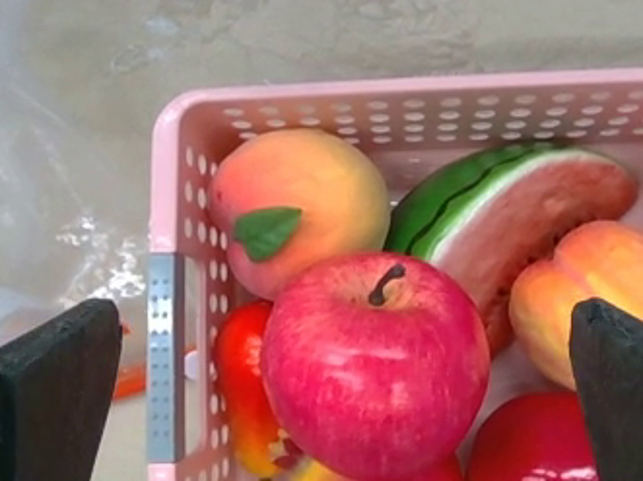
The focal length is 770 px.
(1) How far should the jaws open to grab the red apple near (377,361)? No need to be exact. Use a full sentence.
Solution: A gripper closing on the red apple near (377,361) needs an opening of about 75 mm.
